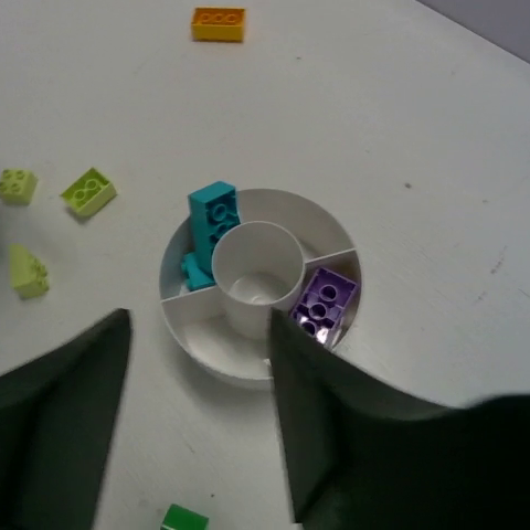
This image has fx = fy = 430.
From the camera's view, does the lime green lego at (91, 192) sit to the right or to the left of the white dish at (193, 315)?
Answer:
left
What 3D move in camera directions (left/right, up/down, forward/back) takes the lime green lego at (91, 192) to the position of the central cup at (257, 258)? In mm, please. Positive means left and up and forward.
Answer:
[-162, -72, -110]
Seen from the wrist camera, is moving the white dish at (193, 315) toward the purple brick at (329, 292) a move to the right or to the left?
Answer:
right
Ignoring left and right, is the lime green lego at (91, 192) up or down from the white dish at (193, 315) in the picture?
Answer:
up
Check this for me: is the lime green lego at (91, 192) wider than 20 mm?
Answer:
Yes.
